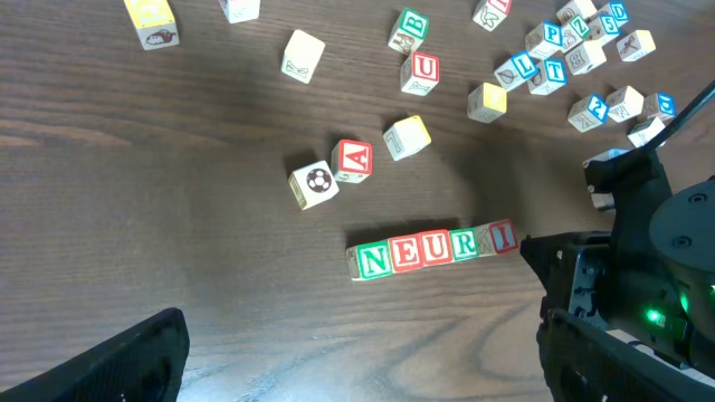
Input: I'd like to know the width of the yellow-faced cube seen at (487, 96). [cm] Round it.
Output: Approximately 4 cm.
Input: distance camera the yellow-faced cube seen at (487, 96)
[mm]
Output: The yellow-faced cube seen at (487, 96) sits about 386 mm away.
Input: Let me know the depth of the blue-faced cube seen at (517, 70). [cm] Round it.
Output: 41 cm.
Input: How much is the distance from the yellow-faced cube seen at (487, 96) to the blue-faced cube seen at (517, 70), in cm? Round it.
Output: About 6 cm.
